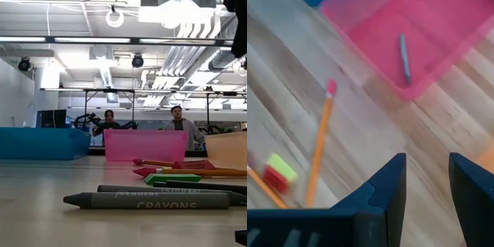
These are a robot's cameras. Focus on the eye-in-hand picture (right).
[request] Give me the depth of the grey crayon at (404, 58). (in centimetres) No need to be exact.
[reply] 35
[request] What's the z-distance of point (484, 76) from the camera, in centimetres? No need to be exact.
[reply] 32
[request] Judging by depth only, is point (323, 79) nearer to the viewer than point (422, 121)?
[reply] No
